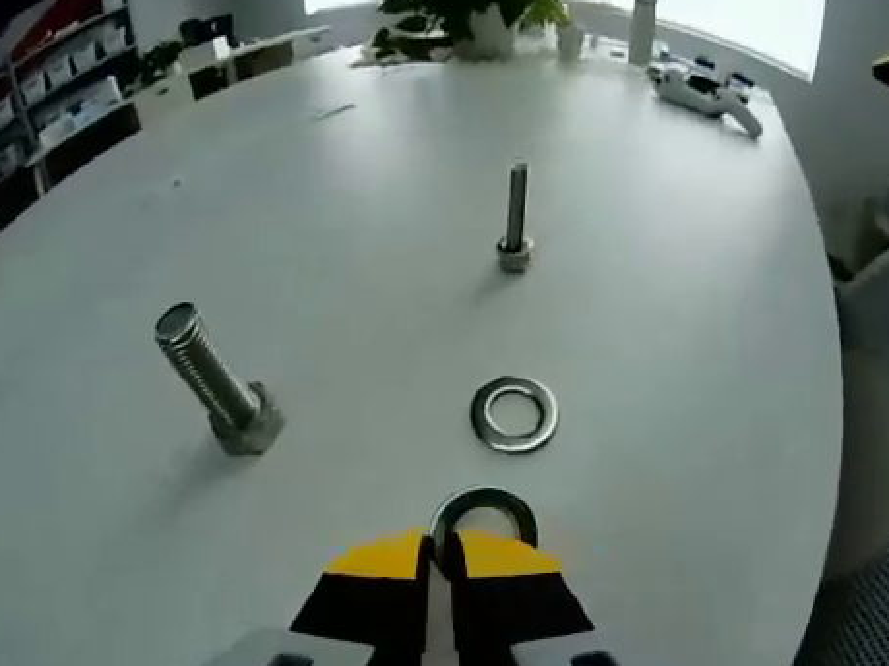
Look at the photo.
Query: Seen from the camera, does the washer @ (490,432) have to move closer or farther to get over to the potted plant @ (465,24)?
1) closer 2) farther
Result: 2)
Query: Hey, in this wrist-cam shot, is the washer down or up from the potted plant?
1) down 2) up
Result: 1)
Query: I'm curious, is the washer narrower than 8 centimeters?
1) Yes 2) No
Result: 1)
